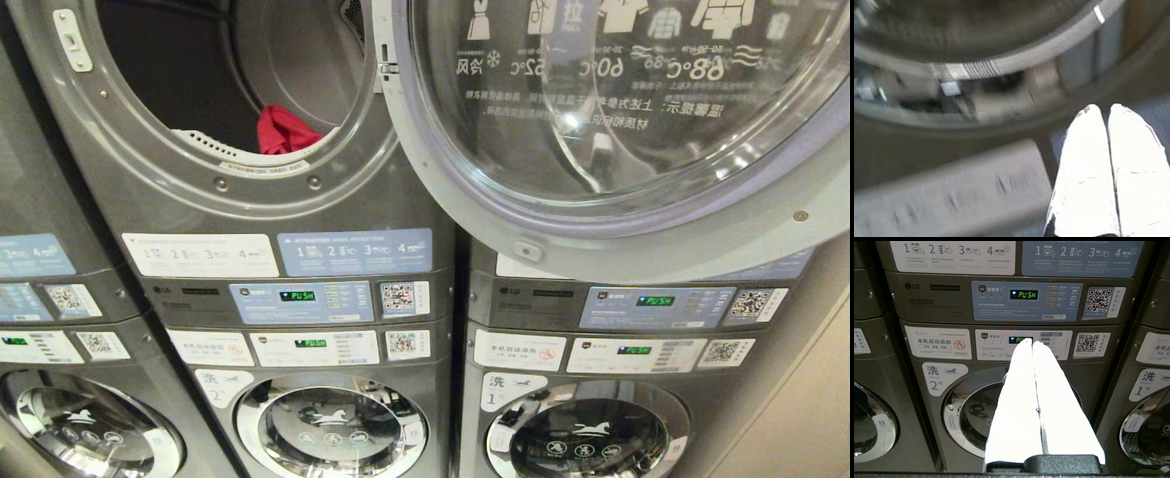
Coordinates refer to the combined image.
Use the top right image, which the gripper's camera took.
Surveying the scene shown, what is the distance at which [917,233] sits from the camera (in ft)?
1.765

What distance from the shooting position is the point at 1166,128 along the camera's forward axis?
0.512 metres

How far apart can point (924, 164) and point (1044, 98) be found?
0.504 feet

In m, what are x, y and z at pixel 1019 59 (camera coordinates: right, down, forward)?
(0.009, -0.060, 0.448)

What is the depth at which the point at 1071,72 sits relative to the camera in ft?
1.516

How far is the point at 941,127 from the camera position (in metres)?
0.476

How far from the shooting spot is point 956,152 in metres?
0.492

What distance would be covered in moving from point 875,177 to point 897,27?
0.172m

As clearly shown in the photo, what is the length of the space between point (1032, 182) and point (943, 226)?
122 mm

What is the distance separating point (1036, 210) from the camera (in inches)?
21.13

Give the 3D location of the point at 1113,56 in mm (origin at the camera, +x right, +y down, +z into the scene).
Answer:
(111, -68, 461)

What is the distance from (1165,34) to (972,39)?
0.210m

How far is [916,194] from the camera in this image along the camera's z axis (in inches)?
20.17

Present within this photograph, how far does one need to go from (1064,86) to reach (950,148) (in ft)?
0.469

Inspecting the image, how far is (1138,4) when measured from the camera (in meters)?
0.442

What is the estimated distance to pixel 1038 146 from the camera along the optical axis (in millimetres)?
498

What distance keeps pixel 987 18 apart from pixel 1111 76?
0.147 metres

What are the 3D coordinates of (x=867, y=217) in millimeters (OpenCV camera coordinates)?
(-166, 115, 524)
